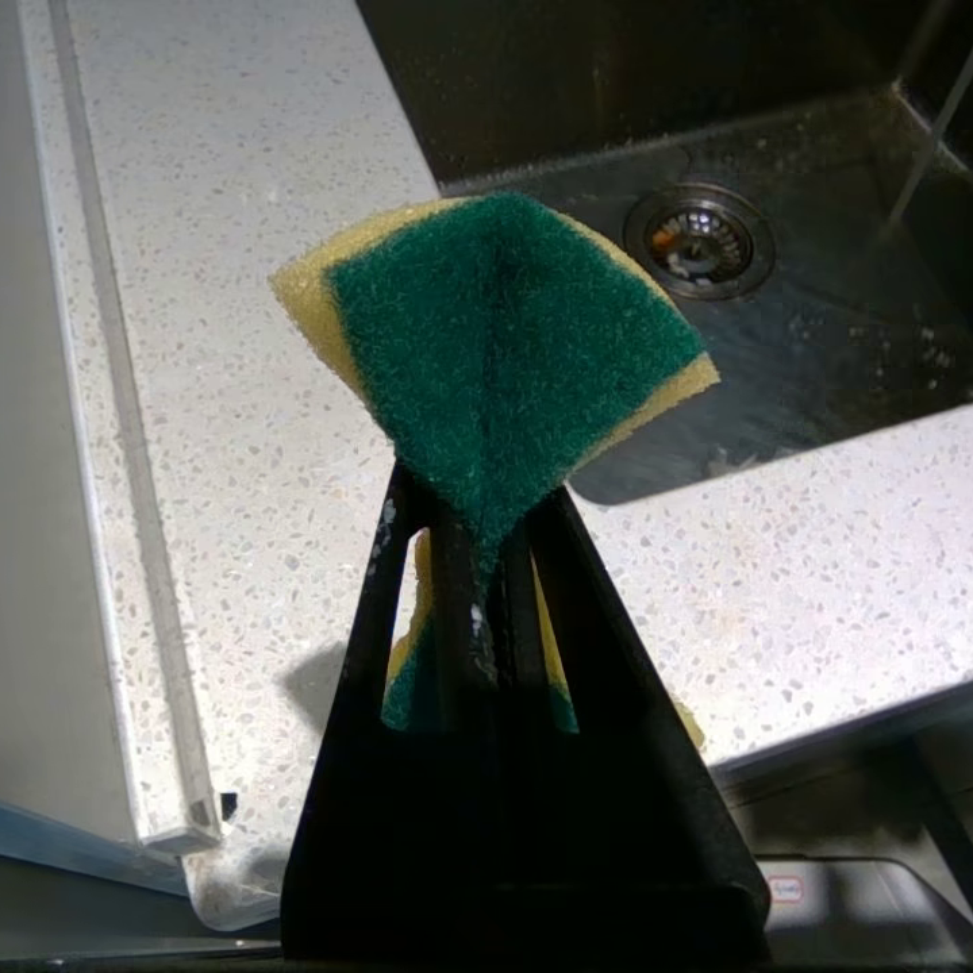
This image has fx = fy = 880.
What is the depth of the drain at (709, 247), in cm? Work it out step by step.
True size ≈ 11.3 cm
Edges: (655, 194), (752, 290)
Apparent size = √((752 - 655)² + (290 - 194)²) = 136 px
Distance from the camera = focal length · true size / apparent size = 880 · 11.3 / 136 = 73.1 cm
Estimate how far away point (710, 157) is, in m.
0.732
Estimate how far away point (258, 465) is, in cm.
34.6
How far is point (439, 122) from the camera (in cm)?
66.3
